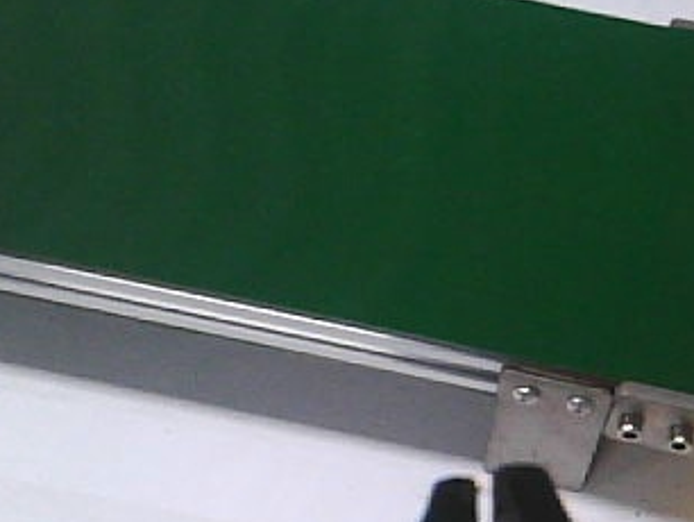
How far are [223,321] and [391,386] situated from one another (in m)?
0.082

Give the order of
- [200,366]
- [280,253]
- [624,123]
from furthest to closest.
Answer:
[200,366] > [624,123] > [280,253]

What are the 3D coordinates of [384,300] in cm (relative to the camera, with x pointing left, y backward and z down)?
(-1.1, -32.8, 1.2)

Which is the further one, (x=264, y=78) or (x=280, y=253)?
(x=264, y=78)

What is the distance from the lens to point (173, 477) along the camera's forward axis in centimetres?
37.8

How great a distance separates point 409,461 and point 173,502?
0.254 ft

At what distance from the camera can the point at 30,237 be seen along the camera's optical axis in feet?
1.133

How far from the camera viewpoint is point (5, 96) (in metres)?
0.377

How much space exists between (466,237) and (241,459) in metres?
0.110

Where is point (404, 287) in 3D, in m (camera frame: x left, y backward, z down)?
(-0.017, -0.331, 0.008)

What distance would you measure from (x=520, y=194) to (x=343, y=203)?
5.6 centimetres

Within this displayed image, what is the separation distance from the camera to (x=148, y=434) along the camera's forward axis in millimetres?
387

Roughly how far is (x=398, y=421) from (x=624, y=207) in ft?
0.356

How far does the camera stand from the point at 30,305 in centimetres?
41.5

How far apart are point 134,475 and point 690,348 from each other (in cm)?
18.6

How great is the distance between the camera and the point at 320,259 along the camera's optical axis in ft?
1.107

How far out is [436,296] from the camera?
32.9cm

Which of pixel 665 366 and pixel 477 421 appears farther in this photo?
pixel 477 421

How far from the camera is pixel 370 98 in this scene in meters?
0.373

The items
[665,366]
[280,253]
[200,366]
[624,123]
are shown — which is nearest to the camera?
[665,366]

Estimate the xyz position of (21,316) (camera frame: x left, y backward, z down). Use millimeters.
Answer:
(114, -414, 20)

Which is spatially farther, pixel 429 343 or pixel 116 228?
pixel 116 228

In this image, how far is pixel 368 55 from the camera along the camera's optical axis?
384 mm
